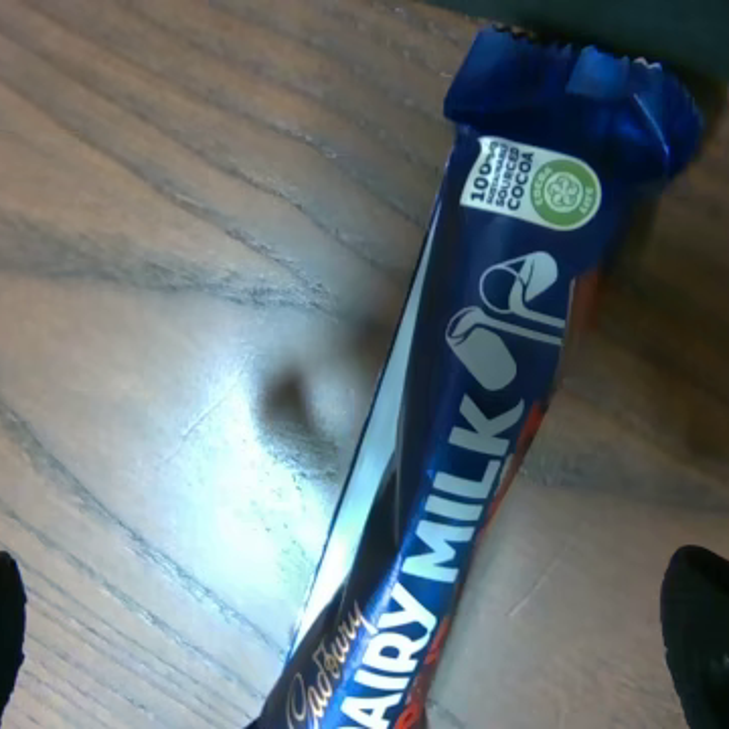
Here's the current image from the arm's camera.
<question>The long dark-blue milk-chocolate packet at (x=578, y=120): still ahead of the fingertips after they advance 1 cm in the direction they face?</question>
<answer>Yep.</answer>
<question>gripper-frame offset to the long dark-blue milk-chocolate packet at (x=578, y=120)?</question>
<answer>Right 35 mm, then up 64 mm, then forward 27 mm.</answer>
